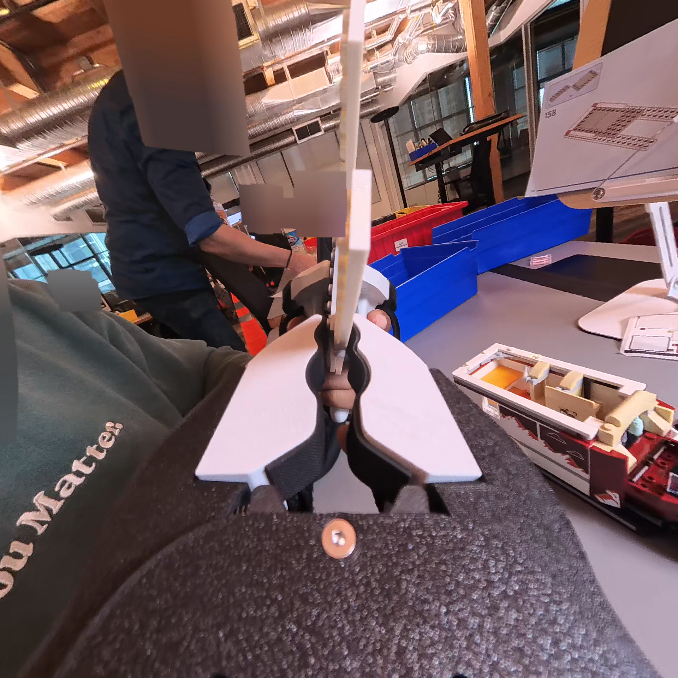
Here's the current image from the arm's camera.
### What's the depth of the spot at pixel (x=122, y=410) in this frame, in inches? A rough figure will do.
~10 inches

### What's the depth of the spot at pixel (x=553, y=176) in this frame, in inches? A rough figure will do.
~14 inches

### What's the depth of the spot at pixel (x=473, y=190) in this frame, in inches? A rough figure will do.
~131 inches

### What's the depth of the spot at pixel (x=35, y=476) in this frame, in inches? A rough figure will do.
~7 inches

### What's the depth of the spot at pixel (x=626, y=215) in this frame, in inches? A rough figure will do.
~104 inches

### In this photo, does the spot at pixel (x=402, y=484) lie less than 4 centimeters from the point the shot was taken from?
No

